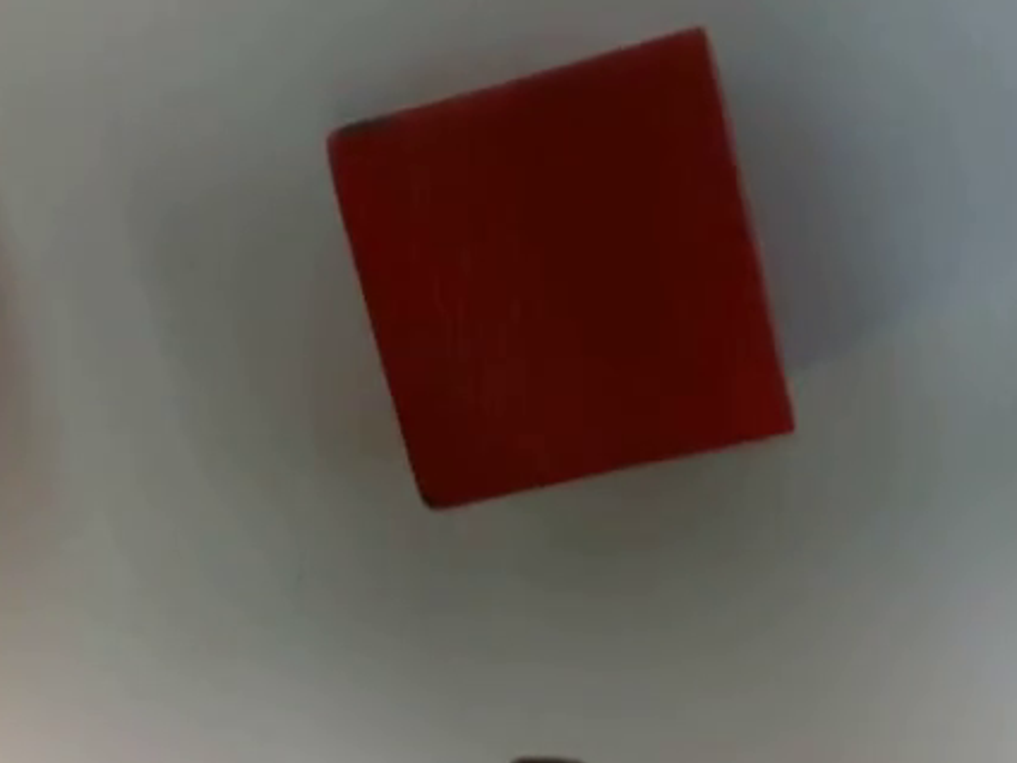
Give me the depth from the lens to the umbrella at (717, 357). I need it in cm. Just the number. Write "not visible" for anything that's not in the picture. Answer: not visible
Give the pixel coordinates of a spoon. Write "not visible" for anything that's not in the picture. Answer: not visible
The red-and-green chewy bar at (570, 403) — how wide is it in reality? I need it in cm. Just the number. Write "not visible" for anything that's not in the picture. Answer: not visible
